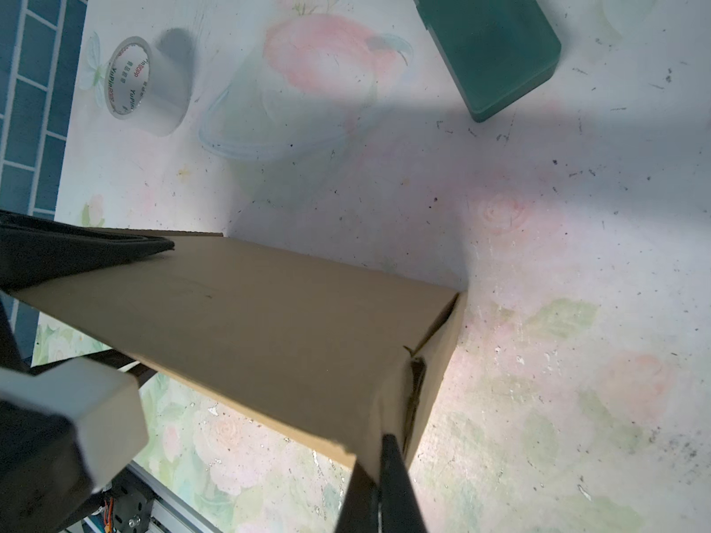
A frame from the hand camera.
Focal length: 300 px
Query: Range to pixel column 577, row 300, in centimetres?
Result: ~22 centimetres.
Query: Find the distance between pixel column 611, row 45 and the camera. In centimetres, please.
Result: ~22 centimetres.
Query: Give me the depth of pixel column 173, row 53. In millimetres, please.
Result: ~430 millimetres.
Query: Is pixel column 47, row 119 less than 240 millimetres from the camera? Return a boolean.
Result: False
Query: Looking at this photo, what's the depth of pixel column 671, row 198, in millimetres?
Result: ~200 millimetres.
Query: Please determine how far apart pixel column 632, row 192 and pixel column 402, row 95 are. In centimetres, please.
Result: ~20 centimetres.
